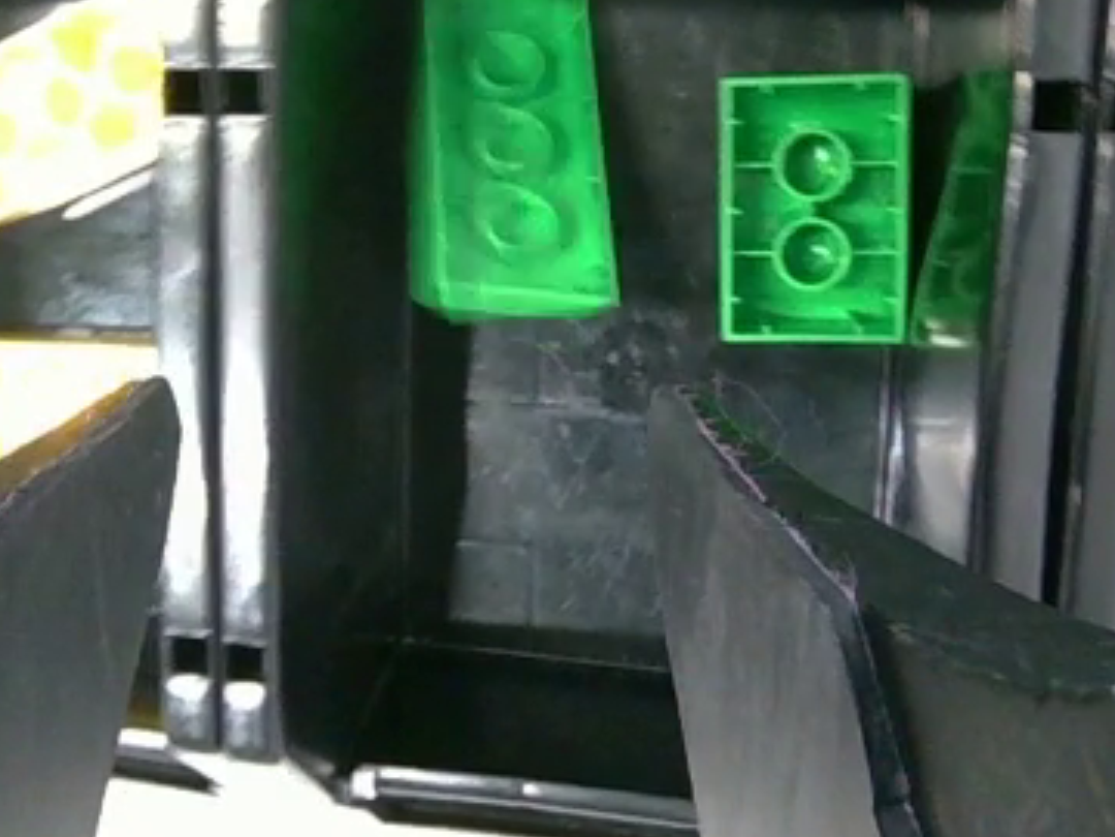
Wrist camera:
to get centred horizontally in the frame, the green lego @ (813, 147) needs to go left.
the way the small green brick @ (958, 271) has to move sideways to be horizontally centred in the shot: left.
